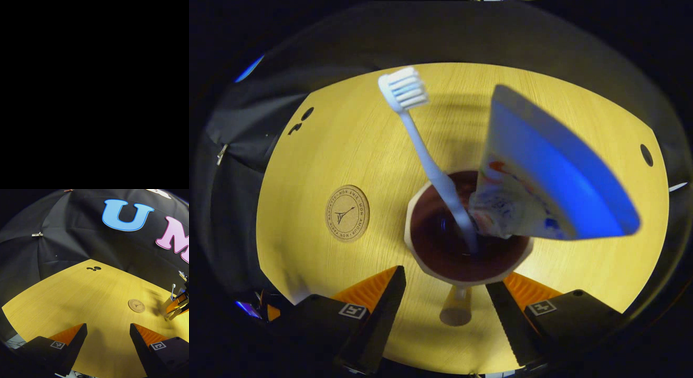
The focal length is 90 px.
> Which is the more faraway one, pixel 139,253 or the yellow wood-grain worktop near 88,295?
pixel 139,253
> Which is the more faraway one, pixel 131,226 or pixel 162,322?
pixel 131,226
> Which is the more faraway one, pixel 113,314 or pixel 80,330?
pixel 113,314
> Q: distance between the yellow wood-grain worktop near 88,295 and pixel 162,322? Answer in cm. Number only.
36.7
